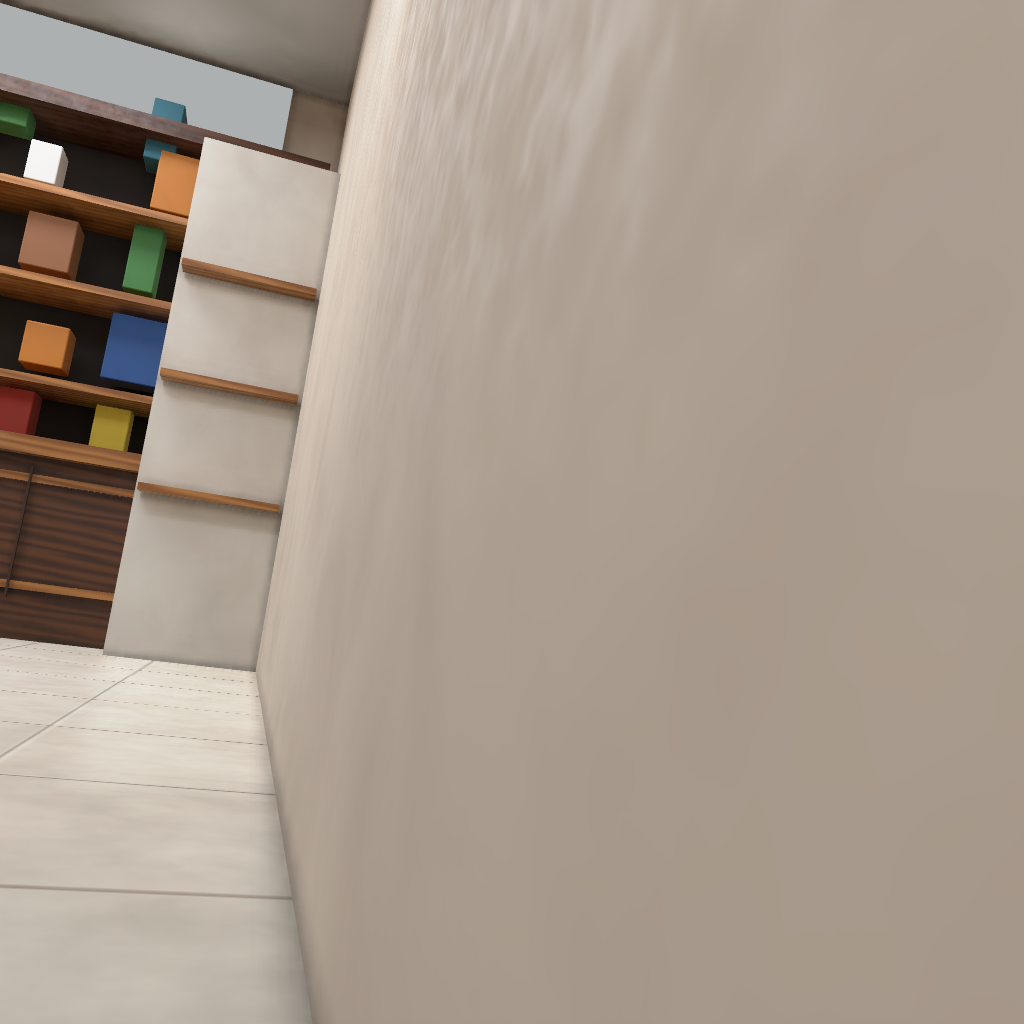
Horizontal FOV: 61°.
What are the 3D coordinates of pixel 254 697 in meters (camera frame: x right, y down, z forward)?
(-0.814, 0.586, 2.735)

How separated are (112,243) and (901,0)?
495.2 centimetres

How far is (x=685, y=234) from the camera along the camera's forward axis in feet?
0.761

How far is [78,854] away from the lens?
0.927m

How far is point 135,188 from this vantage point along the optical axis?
14.779ft

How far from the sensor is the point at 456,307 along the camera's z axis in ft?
1.788

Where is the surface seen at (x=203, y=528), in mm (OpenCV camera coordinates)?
(-1344, 72, 3772)

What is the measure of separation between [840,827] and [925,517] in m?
0.051

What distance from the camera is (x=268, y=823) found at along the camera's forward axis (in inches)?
45.97

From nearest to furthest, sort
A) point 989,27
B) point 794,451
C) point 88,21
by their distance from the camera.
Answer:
point 989,27 < point 794,451 < point 88,21

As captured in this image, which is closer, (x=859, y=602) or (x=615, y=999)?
(x=859, y=602)

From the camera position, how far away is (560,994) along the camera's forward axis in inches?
8.94

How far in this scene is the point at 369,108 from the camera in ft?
7.471

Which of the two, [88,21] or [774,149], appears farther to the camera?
[88,21]

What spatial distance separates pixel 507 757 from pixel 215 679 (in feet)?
10.232

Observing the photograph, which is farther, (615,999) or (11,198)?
(11,198)

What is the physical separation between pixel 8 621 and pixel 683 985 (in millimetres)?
4312

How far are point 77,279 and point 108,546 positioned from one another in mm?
1435

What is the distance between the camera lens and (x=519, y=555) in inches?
12.89

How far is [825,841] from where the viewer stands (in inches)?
5.52

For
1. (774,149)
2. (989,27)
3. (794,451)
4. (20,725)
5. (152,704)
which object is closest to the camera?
(989,27)

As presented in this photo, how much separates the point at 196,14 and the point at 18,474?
8.270 ft

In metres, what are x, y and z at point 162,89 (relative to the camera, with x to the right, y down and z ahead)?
(-1.907, -2.305, 4.724)
